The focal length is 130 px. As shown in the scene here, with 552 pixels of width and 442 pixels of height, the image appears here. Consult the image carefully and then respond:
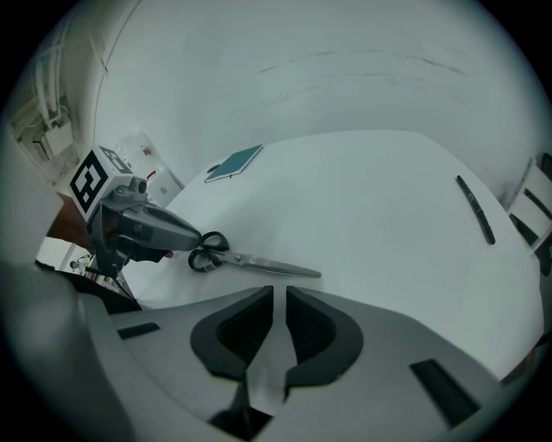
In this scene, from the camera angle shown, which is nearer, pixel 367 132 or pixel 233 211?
pixel 233 211

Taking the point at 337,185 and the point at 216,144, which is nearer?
the point at 337,185

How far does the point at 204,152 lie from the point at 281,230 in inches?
37.47

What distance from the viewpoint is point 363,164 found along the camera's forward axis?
21.4 cm

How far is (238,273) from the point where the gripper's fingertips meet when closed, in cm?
5.7

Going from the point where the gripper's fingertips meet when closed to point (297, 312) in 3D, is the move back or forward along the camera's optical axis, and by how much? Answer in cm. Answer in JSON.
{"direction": "back", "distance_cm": 2.3}

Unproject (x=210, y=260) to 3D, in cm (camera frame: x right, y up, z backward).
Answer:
(-9.2, -5.2, -16.2)

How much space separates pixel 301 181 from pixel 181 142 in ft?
3.507

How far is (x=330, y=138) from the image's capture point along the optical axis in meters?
0.348

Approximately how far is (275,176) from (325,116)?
49.0 centimetres

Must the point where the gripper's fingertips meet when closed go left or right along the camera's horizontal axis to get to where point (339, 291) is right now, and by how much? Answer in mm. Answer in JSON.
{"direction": "right", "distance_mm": 63}

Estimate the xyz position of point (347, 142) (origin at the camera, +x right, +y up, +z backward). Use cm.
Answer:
(19.3, 22.1, -30.3)

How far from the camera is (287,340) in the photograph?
0.088 m

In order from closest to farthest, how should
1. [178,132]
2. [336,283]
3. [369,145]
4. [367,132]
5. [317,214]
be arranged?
[336,283]
[317,214]
[369,145]
[367,132]
[178,132]

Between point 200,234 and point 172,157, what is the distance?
1230 millimetres

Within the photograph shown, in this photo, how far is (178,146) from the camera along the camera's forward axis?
79.1cm

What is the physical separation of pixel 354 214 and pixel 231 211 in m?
0.203

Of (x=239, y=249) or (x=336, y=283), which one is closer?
(x=336, y=283)

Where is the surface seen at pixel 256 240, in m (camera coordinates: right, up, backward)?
(-0.028, -0.025, -0.172)

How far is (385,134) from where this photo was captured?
0.291m

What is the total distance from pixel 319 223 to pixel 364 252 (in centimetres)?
6.3

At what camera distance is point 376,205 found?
0.487 ft

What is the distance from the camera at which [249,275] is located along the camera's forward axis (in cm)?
14.0

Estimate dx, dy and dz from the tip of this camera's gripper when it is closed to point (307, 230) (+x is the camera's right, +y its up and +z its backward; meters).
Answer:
(0.044, 0.043, -0.052)

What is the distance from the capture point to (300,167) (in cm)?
27.0

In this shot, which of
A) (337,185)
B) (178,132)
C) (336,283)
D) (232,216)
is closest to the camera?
(336,283)

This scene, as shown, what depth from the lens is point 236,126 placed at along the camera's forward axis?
2.028 ft
